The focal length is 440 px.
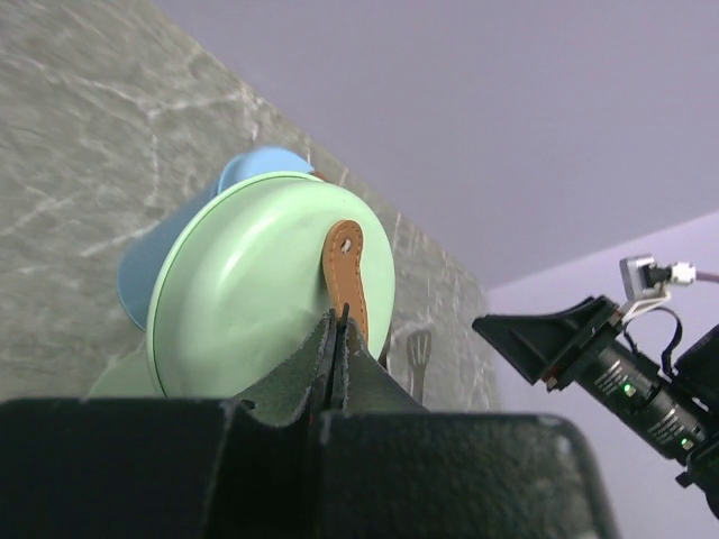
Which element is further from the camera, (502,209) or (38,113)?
(502,209)

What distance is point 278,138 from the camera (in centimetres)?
61.0

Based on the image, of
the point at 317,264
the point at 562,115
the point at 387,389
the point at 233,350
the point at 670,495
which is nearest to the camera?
the point at 387,389

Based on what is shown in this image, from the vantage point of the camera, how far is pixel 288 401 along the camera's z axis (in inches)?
3.03

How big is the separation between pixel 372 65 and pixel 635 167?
18.94 inches

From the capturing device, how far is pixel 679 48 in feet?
1.825

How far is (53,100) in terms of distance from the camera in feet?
1.230

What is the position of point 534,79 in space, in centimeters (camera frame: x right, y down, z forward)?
(24.1, -26.4, 59.7)

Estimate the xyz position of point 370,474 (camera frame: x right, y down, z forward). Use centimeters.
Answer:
(0.1, 1.4, 3.0)

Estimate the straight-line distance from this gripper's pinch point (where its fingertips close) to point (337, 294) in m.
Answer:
0.012

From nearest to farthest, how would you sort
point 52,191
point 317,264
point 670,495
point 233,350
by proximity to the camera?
1. point 233,350
2. point 317,264
3. point 52,191
4. point 670,495

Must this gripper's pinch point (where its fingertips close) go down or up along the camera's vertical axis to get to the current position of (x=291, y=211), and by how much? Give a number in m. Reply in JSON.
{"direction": "up", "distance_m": 0.039}

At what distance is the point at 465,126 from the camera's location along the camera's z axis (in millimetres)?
665

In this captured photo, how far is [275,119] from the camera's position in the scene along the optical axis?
2.036 ft

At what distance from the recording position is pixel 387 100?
62.7 centimetres

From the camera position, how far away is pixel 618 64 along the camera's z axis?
57.6 cm

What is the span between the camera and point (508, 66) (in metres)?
0.581

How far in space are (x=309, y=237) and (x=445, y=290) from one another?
2.436ft

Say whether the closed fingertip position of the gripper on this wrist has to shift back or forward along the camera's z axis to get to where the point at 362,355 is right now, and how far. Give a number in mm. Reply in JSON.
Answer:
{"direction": "back", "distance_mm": 44}

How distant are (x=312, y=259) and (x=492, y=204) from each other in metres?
0.719

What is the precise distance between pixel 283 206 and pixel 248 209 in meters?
0.012

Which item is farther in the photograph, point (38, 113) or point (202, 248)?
point (38, 113)

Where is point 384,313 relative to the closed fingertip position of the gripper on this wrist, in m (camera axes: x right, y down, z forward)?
(0.017, 0.000, 0.040)

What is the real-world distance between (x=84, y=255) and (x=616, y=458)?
85.4 centimetres

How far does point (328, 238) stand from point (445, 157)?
602 mm

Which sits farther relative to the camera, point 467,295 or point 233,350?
point 467,295

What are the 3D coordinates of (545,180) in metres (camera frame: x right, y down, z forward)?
(0.325, -0.160, 0.759)
